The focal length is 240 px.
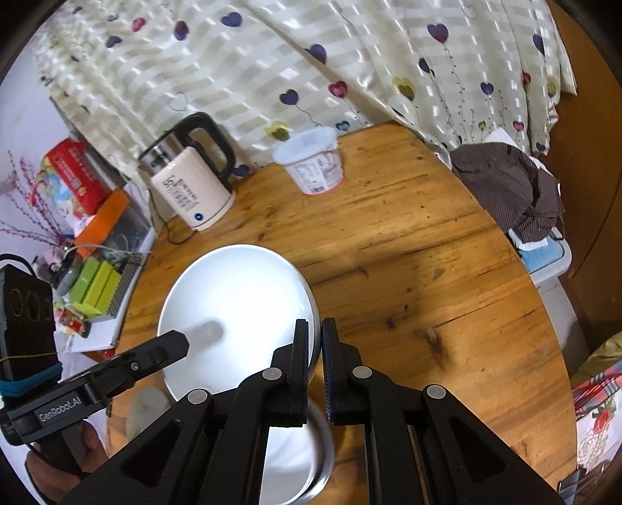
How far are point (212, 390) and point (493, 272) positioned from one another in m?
0.285

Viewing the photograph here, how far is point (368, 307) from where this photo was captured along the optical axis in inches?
9.93

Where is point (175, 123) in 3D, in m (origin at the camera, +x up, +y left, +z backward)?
(0.346, 0.332, -0.444)

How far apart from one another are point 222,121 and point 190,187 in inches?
7.30

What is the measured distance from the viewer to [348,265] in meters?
0.296

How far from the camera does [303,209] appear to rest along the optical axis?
1.336ft

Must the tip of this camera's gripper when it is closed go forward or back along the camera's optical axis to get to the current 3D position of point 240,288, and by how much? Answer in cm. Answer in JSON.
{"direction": "forward", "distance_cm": 3.0}

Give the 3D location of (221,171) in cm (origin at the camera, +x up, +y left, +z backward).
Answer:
(21.9, 21.1, -50.8)

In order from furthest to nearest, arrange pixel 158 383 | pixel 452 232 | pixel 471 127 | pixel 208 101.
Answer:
1. pixel 471 127
2. pixel 208 101
3. pixel 158 383
4. pixel 452 232

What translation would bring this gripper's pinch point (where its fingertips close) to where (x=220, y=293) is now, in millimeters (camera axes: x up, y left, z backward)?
(16, 64, -31)

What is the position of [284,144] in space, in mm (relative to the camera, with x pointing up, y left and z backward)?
(223, 48, -404)

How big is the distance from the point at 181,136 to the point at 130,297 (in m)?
0.485

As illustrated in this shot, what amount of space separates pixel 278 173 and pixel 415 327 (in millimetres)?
463

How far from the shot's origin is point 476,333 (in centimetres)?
18.4

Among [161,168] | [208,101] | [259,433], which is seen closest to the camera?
[259,433]

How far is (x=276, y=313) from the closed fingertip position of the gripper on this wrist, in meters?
0.031

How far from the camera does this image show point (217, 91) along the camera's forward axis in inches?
17.87

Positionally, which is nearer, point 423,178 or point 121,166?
point 423,178

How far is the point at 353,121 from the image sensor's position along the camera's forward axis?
1.813 ft

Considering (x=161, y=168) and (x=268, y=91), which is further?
(x=268, y=91)

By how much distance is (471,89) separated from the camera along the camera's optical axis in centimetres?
44.5

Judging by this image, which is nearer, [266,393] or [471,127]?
[266,393]

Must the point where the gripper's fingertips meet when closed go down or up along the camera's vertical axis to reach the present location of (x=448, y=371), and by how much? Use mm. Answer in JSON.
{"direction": "down", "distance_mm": 62}

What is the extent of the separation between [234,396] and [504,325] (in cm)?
23.9

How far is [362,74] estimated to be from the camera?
0.376m

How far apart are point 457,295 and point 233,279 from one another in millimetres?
214

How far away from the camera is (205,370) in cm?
14.1
